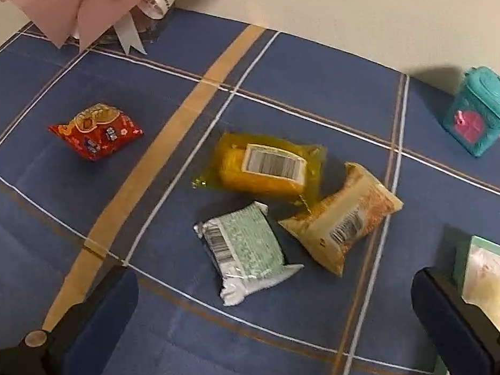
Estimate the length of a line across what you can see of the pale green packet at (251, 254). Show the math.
Real size ≈ 6.7 cm
Edges: (235, 211), (264, 289)
Size in pixels = √((264 - 235)² + (289 - 211)²) = 83 px
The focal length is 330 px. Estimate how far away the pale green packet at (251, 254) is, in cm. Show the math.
Distance from the camera = focal length · real size / size in pixels = 330 · 6.7 / 83 = 26.6 cm
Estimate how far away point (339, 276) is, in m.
0.256
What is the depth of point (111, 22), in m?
0.273
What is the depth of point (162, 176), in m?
0.299
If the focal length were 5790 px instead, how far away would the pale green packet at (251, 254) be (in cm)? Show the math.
Distance from the camera = focal length · real size / size in pixels = 5790 · 6.7 / 83 = 467.4 cm
